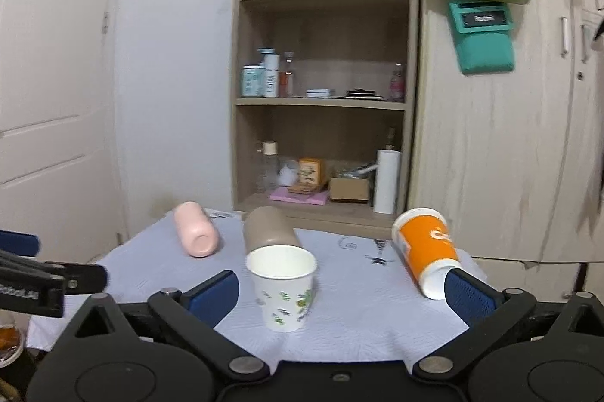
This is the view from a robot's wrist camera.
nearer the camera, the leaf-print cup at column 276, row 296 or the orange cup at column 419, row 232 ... The leaf-print cup
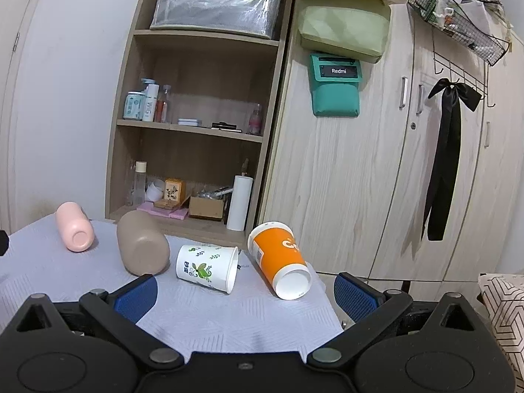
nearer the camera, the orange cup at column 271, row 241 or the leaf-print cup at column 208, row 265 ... The leaf-print cup
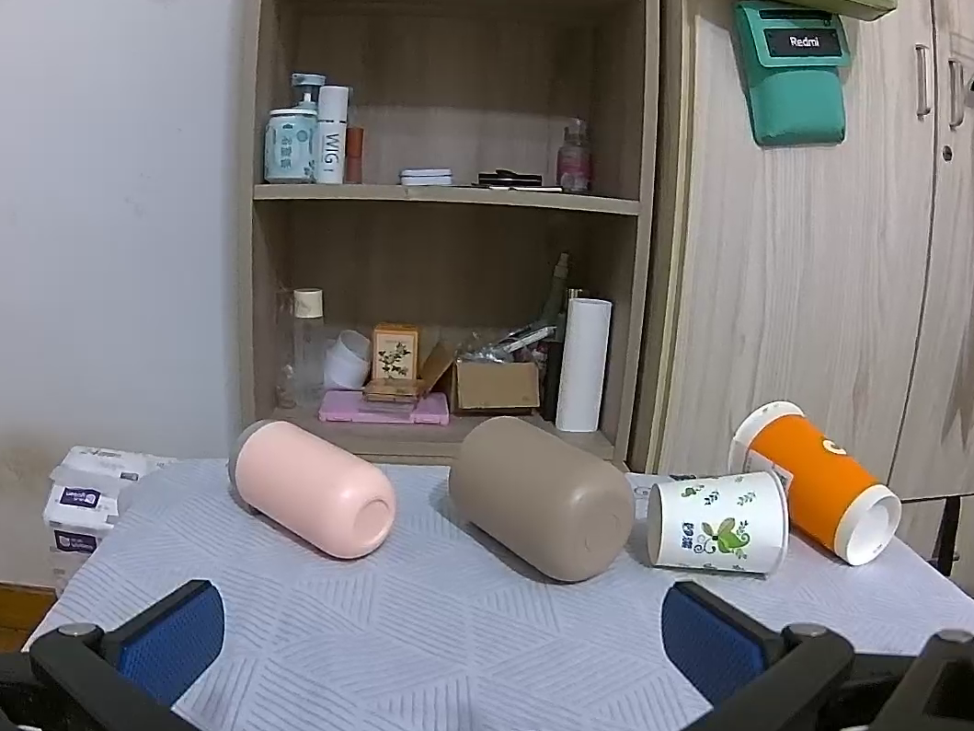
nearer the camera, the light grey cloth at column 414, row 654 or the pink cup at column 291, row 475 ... The light grey cloth
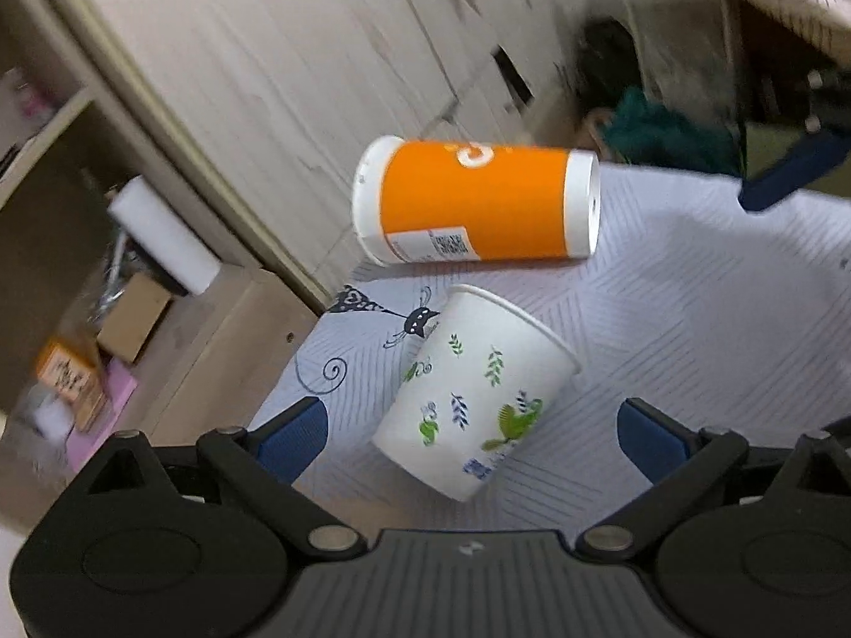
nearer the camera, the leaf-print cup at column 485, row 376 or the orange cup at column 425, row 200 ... The leaf-print cup
